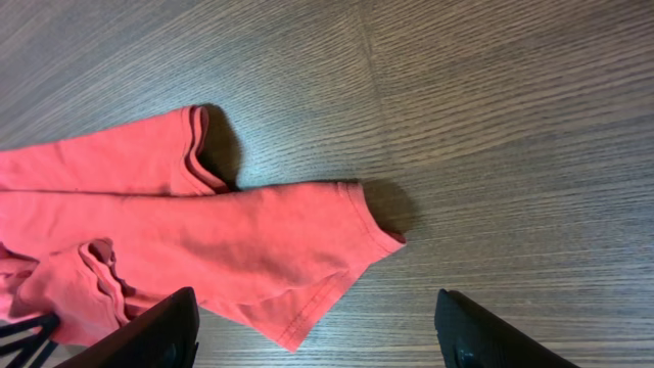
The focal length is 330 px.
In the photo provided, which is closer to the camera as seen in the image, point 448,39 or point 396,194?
point 448,39

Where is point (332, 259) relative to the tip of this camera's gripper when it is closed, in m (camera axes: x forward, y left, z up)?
(0.128, -0.006, -0.016)

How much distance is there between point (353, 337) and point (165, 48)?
0.258m

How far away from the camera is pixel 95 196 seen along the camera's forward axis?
30.0 centimetres

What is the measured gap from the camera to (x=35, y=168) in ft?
1.082

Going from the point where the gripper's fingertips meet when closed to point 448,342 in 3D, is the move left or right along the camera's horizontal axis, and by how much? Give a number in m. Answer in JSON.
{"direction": "right", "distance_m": 0.033}

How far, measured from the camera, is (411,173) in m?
0.202

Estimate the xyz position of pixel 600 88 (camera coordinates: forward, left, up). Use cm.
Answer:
(16.0, -13.5, 4.6)

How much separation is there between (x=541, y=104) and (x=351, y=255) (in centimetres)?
13.7

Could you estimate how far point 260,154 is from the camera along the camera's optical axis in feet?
0.782

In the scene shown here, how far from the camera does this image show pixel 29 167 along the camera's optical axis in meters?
0.334

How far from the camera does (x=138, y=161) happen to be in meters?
0.280

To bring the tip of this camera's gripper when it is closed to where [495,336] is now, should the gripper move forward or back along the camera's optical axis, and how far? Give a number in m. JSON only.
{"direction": "back", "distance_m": 0.029}

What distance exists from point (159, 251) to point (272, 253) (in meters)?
0.107

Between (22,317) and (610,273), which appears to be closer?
(610,273)

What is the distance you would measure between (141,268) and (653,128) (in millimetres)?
360

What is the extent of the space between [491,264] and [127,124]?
0.968 ft

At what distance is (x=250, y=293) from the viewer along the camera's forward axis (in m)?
0.249

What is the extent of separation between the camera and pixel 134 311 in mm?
317

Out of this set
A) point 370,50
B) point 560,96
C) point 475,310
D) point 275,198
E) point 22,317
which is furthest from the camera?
point 22,317

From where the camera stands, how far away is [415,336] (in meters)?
0.223

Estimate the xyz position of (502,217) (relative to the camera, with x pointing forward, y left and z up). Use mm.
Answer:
(188, -102, -20)

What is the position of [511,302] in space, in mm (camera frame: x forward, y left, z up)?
(196, -112, -71)

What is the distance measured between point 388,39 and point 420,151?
68 mm

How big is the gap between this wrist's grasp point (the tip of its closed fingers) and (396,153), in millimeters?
128

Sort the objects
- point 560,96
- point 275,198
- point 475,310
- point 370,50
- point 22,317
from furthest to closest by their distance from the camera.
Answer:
point 22,317, point 275,198, point 370,50, point 560,96, point 475,310

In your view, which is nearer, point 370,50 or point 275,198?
point 370,50
